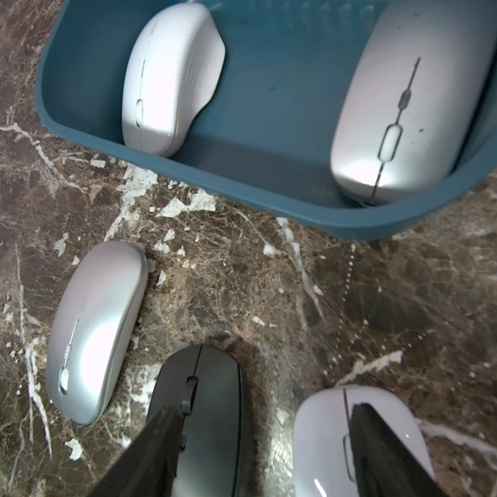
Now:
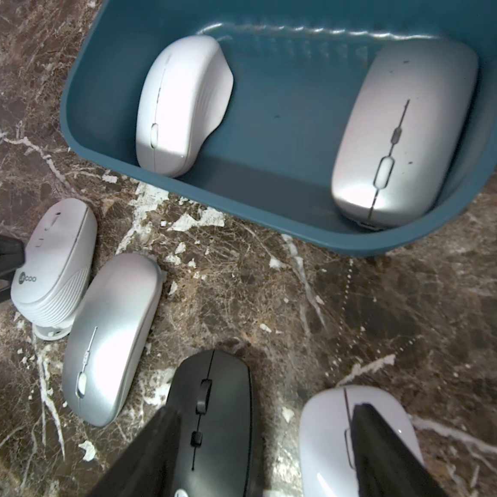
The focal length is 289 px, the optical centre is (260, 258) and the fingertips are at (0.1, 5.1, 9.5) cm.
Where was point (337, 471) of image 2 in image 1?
[335, 482]
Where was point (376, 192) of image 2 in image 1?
[381, 166]
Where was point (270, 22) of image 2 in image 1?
out of view
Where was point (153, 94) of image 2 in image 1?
[137, 68]
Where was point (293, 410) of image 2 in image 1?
[288, 411]
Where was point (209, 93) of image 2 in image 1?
[198, 66]
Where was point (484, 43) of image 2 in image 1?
out of view
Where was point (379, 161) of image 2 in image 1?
[385, 130]
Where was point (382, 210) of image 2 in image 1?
[388, 186]
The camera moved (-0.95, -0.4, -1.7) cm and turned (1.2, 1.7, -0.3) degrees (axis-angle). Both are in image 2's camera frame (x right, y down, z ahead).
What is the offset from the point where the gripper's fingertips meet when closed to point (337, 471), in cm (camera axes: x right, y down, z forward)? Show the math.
Same point in image 1: (335, 482)
Lens distortion: small
Without the rotation = (335, 482) rotated by (-1.2, -1.7, 0.3) degrees = (326, 491)
Disparity in y = 491 - 471 = 20 px
Pixels from centre = 491 - 258 = 233 px
Depth = (focal length × move down - pixels from centre × move ahead) / disparity = (289 × (-0.4) - 233 × (-1.7)) / 20 = (-115.6 - (-396.1)) / 20 = 280.5 / 20 = 14.0 cm
Right of the camera ≈ 3.7 cm
Down from the camera ≈ 9.7 cm
From the fingertips = (right, down, depth) - fingertips = (3.7, 9.7, 14.0) - (0.1, 5.1, 9.5) = (3.6, 4.6, 4.5) cm
Between the fingers? no
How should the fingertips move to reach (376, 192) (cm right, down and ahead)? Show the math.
Same point in image 1: (381, 166)
Lens distortion: small, but non-square pixels can throw off triangulation
Depth by eye ≈ 15.1 cm
Right of the camera ≈ 6.1 cm
Down from the camera ≈ -3.2 cm
From the fingertips = (right, down, depth) - fingertips = (6.1, -3.2, 15.1) - (0.1, 5.1, 9.5) = (6.0, -8.3, 5.6) cm
Between the fingers? no
